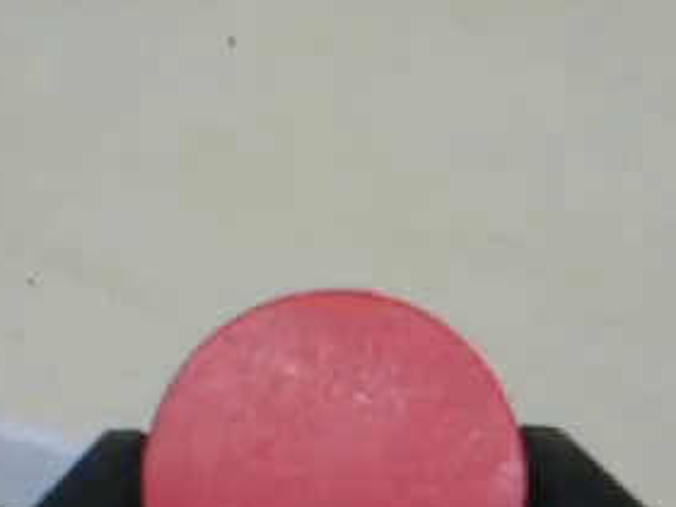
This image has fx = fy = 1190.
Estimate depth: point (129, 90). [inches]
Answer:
Approximately 12.1 in.
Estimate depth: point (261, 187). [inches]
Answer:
Approximately 11.7 in.
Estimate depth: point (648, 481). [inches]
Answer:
Approximately 10.8 in.
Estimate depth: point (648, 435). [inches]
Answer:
Approximately 11.0 in.
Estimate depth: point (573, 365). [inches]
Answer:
Approximately 11.2 in.
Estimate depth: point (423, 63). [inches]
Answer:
Approximately 12.5 in.
